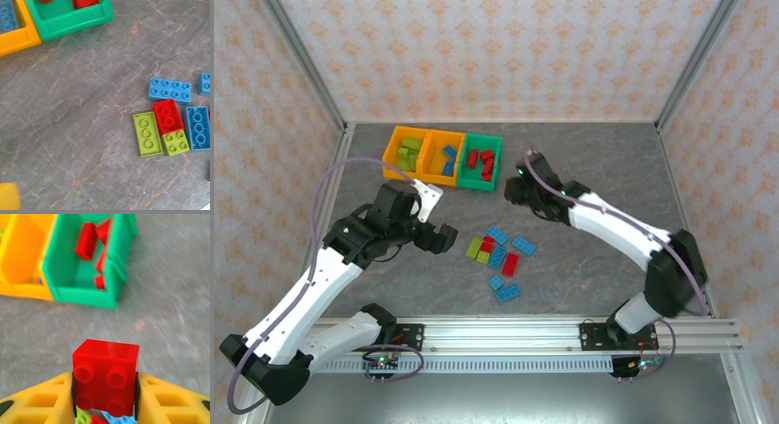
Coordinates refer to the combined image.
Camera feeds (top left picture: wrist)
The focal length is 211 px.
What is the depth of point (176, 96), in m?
0.317
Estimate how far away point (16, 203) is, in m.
0.093
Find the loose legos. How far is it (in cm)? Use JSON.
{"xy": [199, 128], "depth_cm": 31.1}
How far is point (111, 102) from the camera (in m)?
0.334
